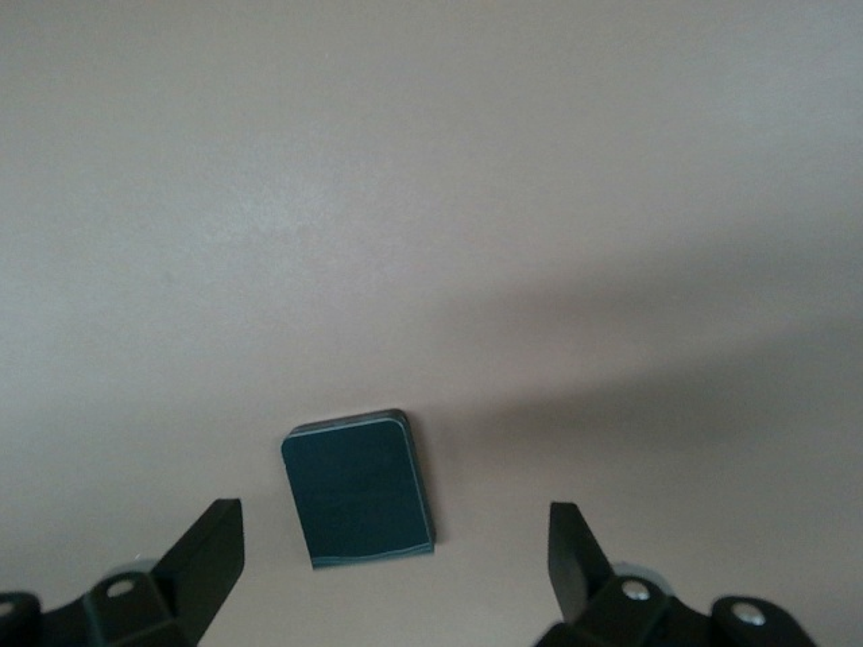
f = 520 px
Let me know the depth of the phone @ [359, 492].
Around 290 mm.
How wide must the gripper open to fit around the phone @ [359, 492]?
Best guess: 74 mm.
